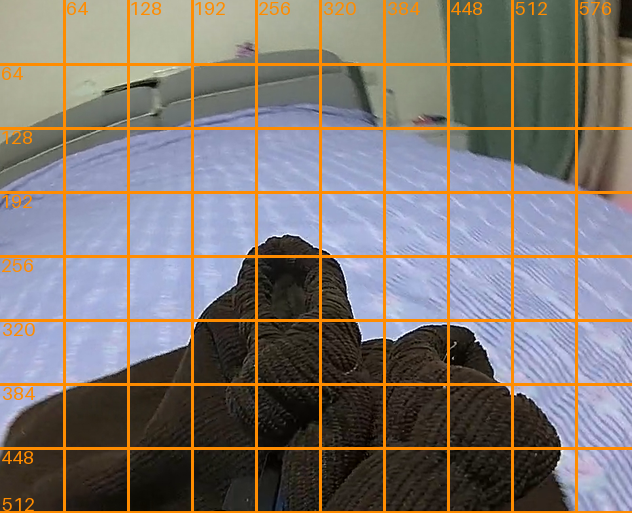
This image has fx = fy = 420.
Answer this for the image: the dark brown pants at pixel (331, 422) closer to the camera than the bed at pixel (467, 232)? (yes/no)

yes

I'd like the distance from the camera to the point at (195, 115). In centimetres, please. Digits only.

168.9

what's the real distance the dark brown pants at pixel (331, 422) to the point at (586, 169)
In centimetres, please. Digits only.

160.6

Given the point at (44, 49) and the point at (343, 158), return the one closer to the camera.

point at (343, 158)

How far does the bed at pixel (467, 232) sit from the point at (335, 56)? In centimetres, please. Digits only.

172.4

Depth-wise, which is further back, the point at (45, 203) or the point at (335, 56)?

point at (335, 56)

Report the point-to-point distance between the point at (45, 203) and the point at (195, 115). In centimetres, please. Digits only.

75.7

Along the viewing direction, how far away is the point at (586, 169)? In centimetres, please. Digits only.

128.9

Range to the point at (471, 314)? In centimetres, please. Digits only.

33.6

